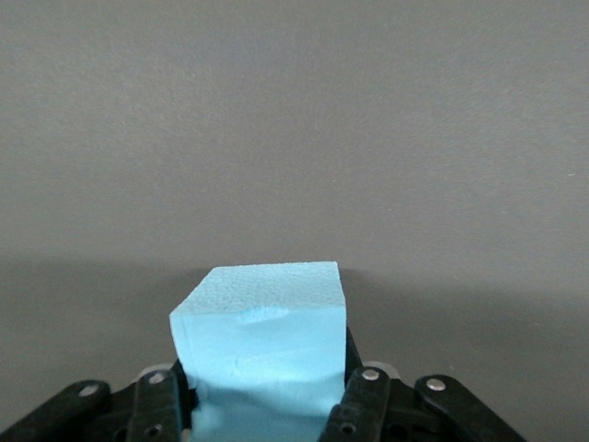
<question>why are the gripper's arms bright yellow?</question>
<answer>they're not, they're black</answer>
<question>Looking at this photo, is the spot at (529, 425) or the light blue block at (262, 342) farther from where the picture was taken?</question>
<answer>Of the spot at (529, 425) and the light blue block at (262, 342), the more distant from the viewpoint is the spot at (529, 425).</answer>
<question>Can you tell how far the spot at (84, 366) is from the camera?</question>
<answer>From the lens, the spot at (84, 366) is about 7.7 inches away.</answer>
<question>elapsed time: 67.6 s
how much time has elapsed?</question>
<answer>67.6 seconds</answer>
<question>Of the two, the spot at (283, 392) and the spot at (93, 331), which is closest to the camera?</question>
<answer>Checking the spot at (283, 392) against the spot at (93, 331), the one with less depth is the spot at (283, 392).</answer>
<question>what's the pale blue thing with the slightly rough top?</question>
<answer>it's a block, maybe made of foam, held in the gripper.</answer>
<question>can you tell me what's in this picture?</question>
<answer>a black robotic gripper is holding a light blue block in front of a plain grey surface.</answer>
